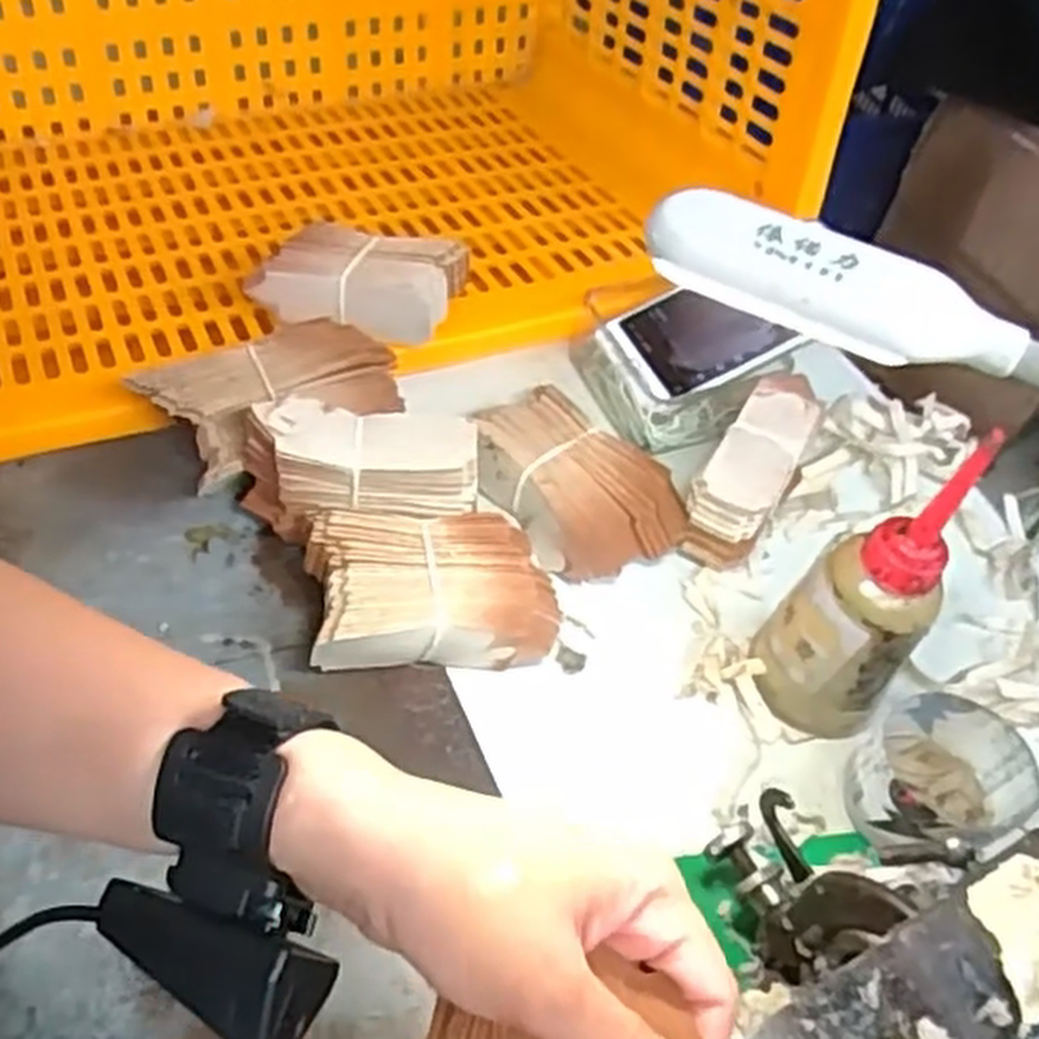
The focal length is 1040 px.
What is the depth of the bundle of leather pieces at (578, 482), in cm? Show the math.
Opposite edges: (515, 396), (652, 560)
Actual size: about 11.7 cm
Apparent size = sqrt((652 - 515)^2 + (560 - 396)^2) = 214 px
Depth = focal length * actual size / apparent size = 1040 * 11.7 / 214 = 56.9 cm
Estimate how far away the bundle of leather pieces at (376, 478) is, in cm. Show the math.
Opposite edges: (248, 470), (477, 470)
Actual size: about 11.6 cm
Apparent size = 477 - 248 = 229 px
Depth = focal length * actual size / apparent size = 1040 * 11.6 / 229 = 52.7 cm
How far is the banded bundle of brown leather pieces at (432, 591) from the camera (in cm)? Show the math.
Opposite edges: (322, 594), (556, 592)
Actual size: about 11.5 cm
Apparent size = sqrt((556 - 322)^2 + (594 - 592)^2) = 234 px
Depth = focal length * actual size / apparent size = 1040 * 11.5 / 234 = 51.1 cm
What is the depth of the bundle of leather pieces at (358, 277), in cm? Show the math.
Opposite edges: (248, 278), (448, 311)
Actual size: about 12.0 cm
Apparent size = sqrt((448 - 248)^2 + (311 - 278)^2) = 203 px
Depth = focal length * actual size / apparent size = 1040 * 12.0 / 203 = 61.5 cm
